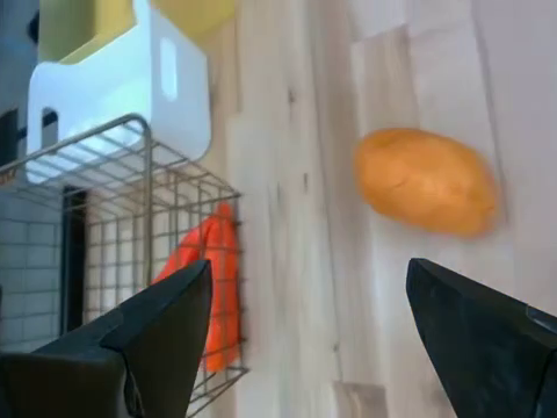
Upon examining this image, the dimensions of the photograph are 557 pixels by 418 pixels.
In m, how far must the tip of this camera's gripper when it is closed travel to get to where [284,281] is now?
0.204

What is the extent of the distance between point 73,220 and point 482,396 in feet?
1.580

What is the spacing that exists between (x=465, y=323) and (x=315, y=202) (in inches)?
8.95

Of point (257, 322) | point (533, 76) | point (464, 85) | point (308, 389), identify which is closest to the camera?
point (533, 76)

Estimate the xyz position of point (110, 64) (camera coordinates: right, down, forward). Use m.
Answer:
(-0.185, -0.159, 0.411)

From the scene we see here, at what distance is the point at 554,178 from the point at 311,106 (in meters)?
0.178

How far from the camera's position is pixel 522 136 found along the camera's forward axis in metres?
0.233

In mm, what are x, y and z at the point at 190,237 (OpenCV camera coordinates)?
(-81, 26, 347)

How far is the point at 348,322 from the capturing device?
0.911 feet

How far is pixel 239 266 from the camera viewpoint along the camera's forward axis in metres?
0.335

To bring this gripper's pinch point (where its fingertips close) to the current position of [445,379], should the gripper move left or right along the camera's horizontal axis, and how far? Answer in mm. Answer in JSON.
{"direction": "right", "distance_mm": 30}

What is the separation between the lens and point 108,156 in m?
0.324

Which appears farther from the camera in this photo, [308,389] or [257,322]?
[257,322]

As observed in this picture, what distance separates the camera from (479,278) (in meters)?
0.237

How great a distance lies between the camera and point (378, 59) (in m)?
0.289

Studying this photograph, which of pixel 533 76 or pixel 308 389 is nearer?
pixel 533 76

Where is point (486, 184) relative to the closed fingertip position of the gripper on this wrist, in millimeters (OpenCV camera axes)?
(102, -33, 91)

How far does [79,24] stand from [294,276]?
438 millimetres

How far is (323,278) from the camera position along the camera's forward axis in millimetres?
292

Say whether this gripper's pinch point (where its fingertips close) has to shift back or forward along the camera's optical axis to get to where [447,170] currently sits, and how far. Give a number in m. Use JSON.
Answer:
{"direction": "forward", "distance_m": 0.091}

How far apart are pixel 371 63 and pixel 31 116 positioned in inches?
14.28

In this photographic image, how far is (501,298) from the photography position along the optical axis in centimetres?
7.8

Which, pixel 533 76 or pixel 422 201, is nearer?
pixel 422 201

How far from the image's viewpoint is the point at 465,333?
0.078 metres

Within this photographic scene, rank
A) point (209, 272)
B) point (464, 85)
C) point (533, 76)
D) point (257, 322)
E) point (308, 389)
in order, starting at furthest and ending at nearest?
point (257, 322) → point (308, 389) → point (464, 85) → point (533, 76) → point (209, 272)

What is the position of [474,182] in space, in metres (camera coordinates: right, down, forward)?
(0.103, -0.014, 0.197)

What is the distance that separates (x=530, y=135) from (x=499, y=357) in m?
0.212
